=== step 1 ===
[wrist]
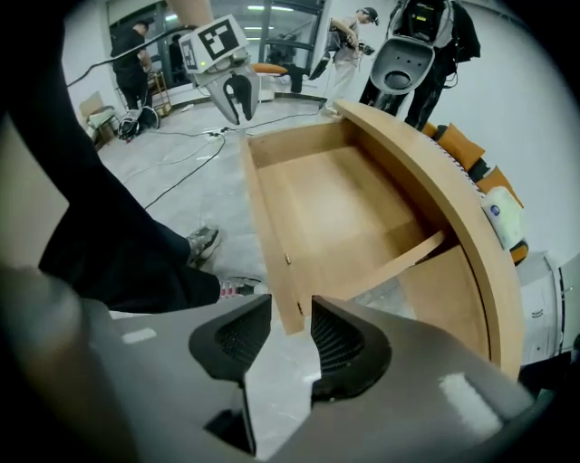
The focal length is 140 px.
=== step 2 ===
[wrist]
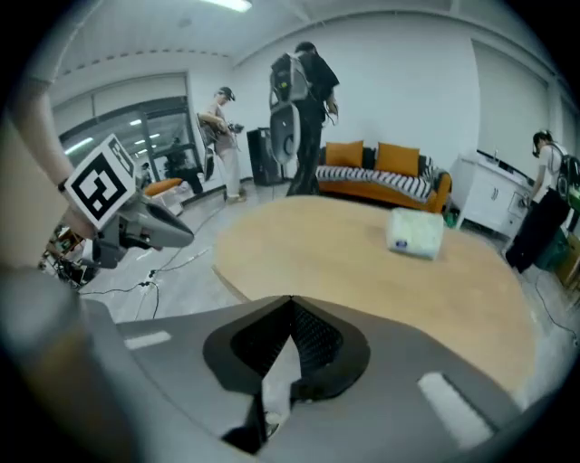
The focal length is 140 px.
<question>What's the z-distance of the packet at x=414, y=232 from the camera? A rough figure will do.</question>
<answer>25 cm</answer>
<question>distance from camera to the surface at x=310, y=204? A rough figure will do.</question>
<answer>54 cm</answer>
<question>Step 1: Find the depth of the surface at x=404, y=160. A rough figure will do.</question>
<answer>15 cm</answer>
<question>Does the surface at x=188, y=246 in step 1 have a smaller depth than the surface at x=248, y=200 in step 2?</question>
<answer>Yes</answer>
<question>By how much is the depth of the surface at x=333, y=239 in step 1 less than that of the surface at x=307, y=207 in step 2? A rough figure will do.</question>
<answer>32 cm</answer>
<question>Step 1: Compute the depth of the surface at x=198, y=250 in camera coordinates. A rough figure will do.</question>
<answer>42 cm</answer>
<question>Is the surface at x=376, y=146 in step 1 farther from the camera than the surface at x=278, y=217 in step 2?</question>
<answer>No</answer>
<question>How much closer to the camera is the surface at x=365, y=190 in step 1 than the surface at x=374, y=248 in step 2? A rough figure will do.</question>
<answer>5 cm</answer>
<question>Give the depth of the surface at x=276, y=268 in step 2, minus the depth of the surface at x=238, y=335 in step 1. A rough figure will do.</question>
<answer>22 cm</answer>
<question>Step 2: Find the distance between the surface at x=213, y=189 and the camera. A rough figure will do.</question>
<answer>252 cm</answer>
